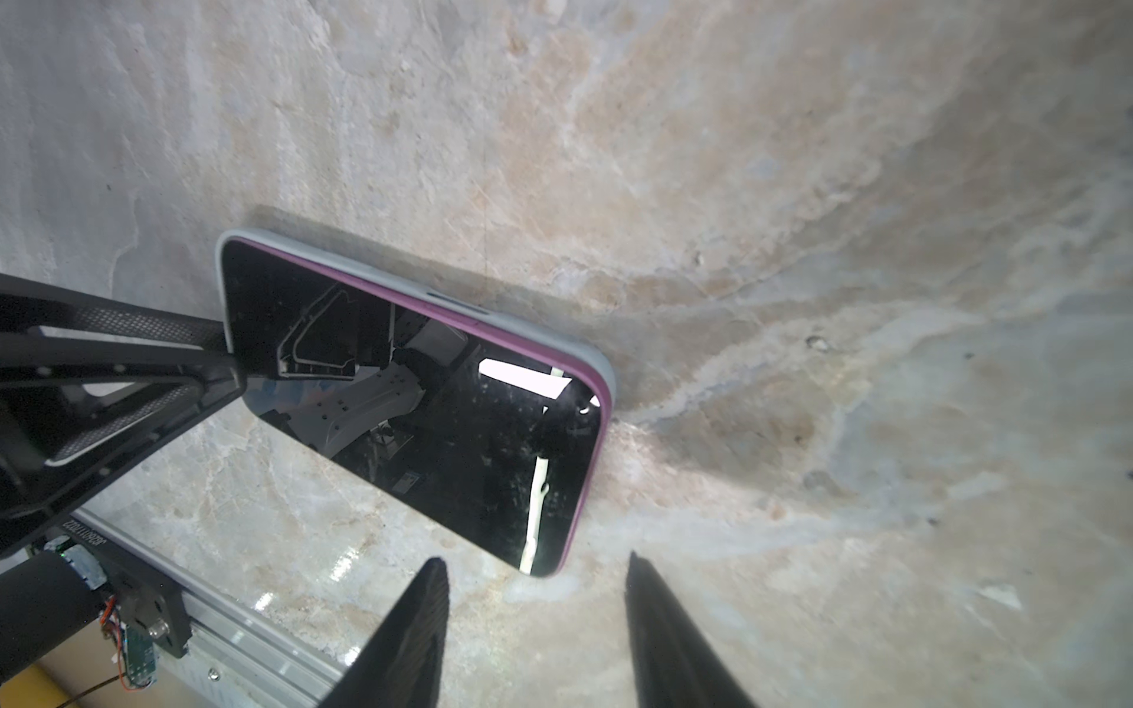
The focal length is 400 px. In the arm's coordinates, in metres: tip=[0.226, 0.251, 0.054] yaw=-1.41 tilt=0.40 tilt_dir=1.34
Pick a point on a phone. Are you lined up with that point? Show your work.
Phone: at (458, 404)
Where the gripper would land: (563, 513)
Error right in the image ≈ -0.034 m
Error up in the image ≈ 0.027 m
Image right, in the arm's axes = (cos(yaw), sin(yaw)) = (cos(-1.41), sin(-1.41)) = (0.160, -0.987)
Image up, in the arm's axes = (-sin(yaw), cos(yaw)) = (0.987, 0.160)
Move = error right * image right + error up * image up = -0.034 * (0.160, -0.987) + 0.027 * (0.987, 0.160) = (0.021, 0.038) m
Target = tip + move = (0.226, 0.251) + (0.021, 0.038) = (0.247, 0.289) m
Distance to move = sqrt(0.021^2 + 0.038^2) = 0.043 m
Lined up (within 0.02 m)? 0.043 >= 0.02, so no
